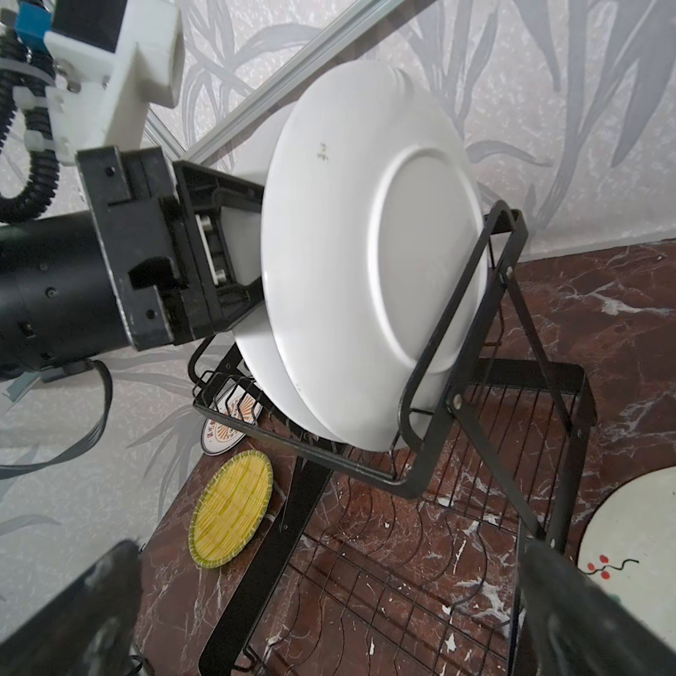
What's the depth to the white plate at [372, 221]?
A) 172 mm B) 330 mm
A
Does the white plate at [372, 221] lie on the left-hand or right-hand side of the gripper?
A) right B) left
A
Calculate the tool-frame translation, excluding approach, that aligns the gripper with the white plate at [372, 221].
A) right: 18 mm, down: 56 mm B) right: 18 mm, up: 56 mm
B
